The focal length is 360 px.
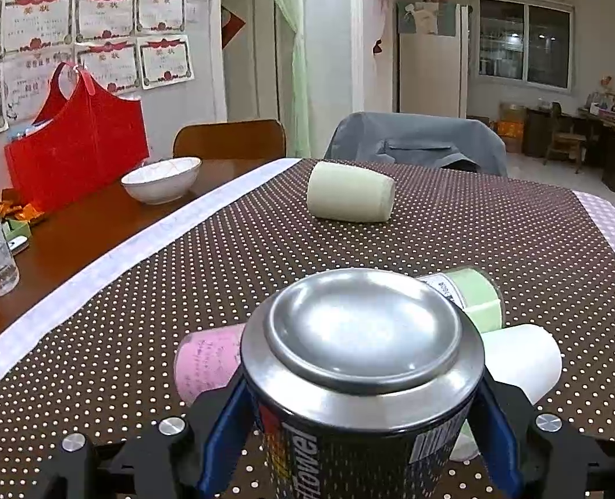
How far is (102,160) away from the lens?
2.763 feet

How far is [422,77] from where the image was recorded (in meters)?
3.338

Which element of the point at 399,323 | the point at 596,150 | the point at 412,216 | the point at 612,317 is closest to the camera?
the point at 399,323

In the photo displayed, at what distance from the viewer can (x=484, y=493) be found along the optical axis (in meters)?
0.149

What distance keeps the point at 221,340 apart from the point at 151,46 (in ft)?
4.417

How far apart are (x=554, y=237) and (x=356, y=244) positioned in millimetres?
275

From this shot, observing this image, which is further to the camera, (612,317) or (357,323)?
(612,317)

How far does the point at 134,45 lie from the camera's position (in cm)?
104.0

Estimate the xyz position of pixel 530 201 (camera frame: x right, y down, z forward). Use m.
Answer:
(0.375, -0.086, 0.523)

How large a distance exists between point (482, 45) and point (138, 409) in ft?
17.015

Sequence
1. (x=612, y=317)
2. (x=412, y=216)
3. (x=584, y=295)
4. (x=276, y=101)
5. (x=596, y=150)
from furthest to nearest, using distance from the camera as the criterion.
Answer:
(x=596, y=150) → (x=276, y=101) → (x=412, y=216) → (x=584, y=295) → (x=612, y=317)

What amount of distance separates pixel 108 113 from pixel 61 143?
168mm

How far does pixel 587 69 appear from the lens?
3223mm

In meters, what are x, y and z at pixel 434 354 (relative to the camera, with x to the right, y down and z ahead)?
(0.028, 0.024, 0.075)

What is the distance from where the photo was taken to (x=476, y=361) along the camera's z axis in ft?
0.253

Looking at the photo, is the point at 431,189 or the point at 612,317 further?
the point at 431,189

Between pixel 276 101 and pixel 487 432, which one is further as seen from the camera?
pixel 276 101

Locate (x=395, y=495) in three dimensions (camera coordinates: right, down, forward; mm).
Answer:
(22, 68, 80)

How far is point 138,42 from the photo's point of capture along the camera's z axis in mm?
1055

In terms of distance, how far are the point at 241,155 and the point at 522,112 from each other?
4367 mm

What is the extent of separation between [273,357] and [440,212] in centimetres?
47.7

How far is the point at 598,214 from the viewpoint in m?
0.468

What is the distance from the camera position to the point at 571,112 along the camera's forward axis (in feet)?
11.758
